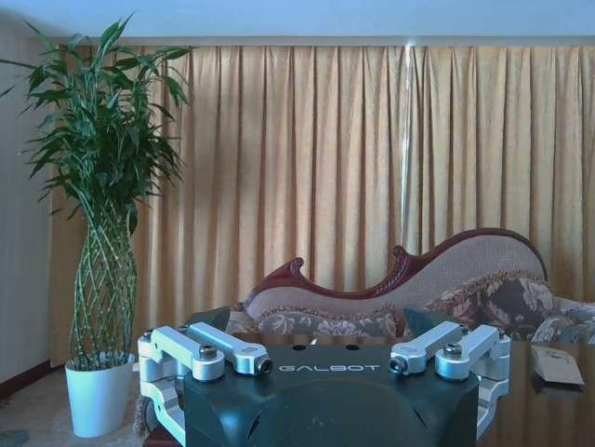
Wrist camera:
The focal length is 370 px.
**Question:** The packet seen at (557, 366) is how far from the camera? Answer in metres. No need to be exact. Digits only.
**Answer:** 0.6

**Question:** Does the spot at (251, 305) sit beyond the 1 metre mark from the camera?
**Answer:** Yes

**Question:** Distance between the spot at (251, 305) and the packet seen at (557, 366) please
Answer in metres. No need to be exact. Digits only.
**Answer:** 1.5

